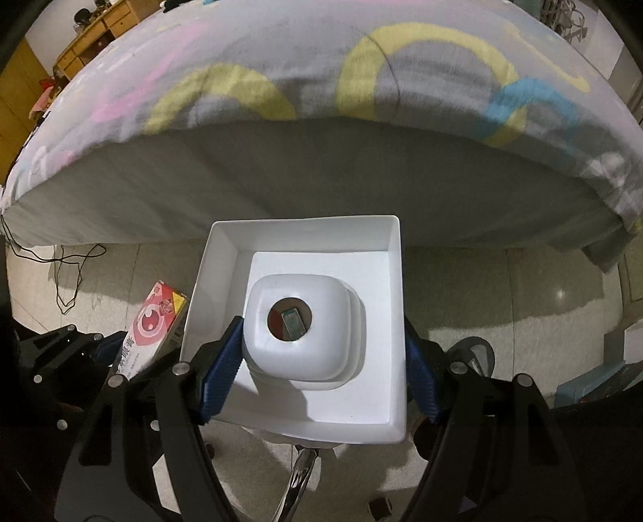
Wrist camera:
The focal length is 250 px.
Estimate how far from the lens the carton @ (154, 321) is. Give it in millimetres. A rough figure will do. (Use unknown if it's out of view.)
approximately 133 millimetres
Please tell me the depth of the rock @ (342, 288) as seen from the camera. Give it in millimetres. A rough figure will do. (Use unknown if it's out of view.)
unknown
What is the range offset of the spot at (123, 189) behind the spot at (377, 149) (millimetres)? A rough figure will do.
approximately 32 millimetres
